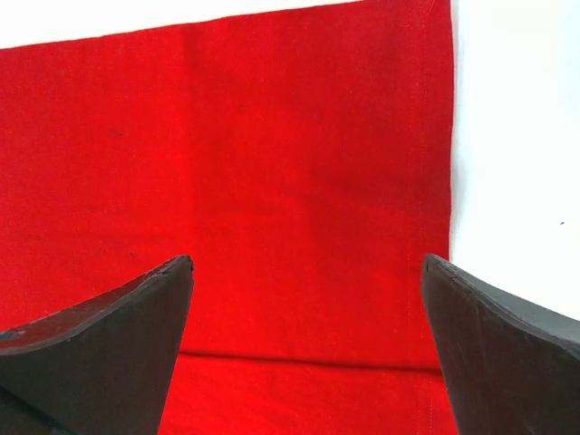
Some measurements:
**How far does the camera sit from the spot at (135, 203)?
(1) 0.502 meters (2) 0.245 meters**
(2) 0.245 meters

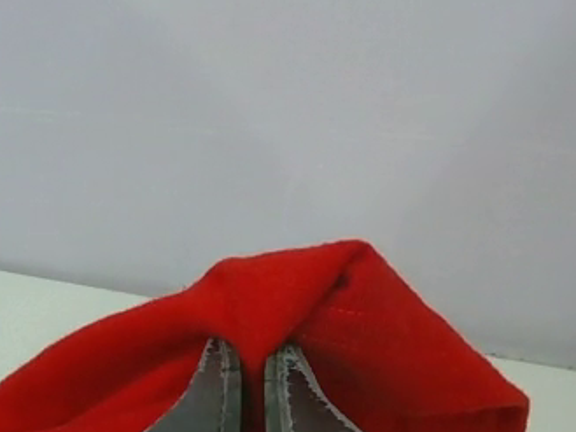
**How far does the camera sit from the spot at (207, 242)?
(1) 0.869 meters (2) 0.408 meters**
(1) 0.869 meters

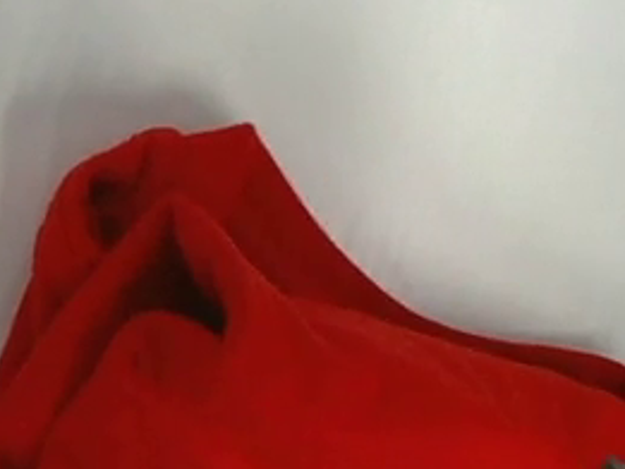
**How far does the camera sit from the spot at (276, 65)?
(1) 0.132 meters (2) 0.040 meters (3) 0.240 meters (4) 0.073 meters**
(3) 0.240 meters

